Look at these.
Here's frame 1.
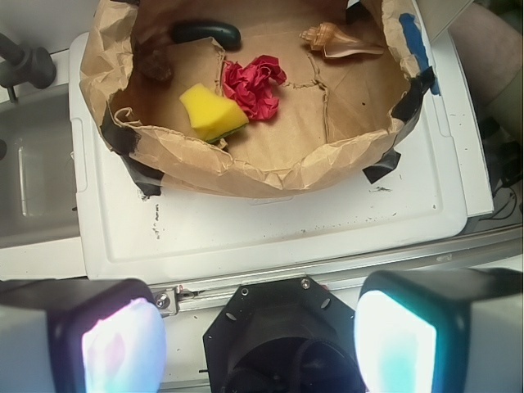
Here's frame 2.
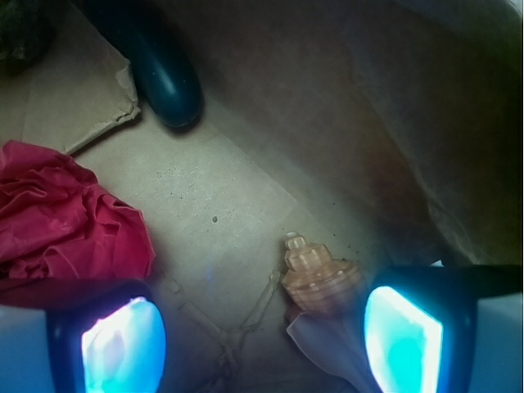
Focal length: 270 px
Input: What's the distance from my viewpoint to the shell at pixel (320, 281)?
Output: 9.5 cm.
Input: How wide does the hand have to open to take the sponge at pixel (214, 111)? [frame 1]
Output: 4.1 cm.
